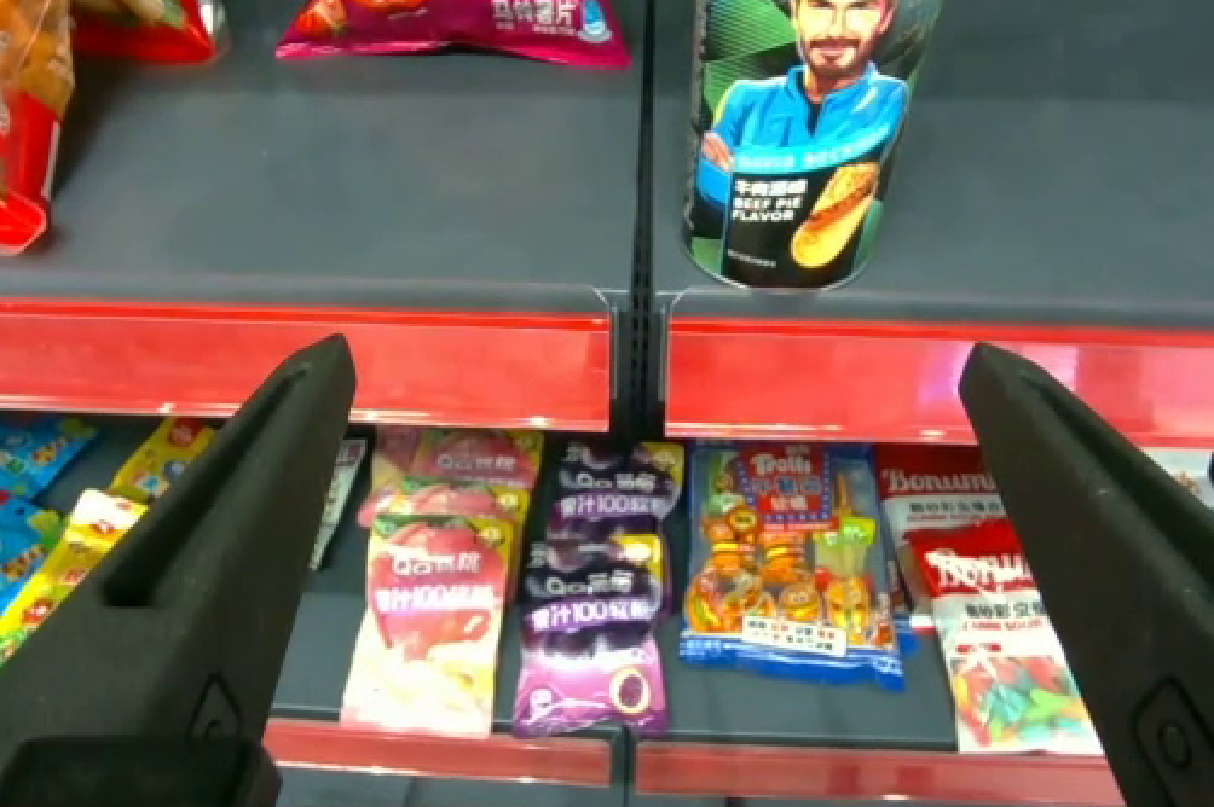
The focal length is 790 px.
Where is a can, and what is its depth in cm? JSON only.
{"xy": [816, 22], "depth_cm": 19.1}
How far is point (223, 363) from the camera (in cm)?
26.7
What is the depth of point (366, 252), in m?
0.274
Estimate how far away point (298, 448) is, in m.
0.103
